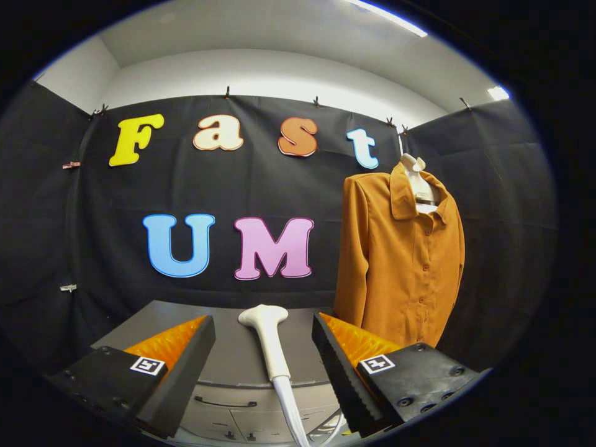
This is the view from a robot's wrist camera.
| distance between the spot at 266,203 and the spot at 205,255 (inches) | 14.7 |
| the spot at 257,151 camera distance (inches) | 34.4 |
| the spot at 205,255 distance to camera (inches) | 31.4 |
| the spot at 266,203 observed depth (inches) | 35.0 |
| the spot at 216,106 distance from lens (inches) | 31.5 |
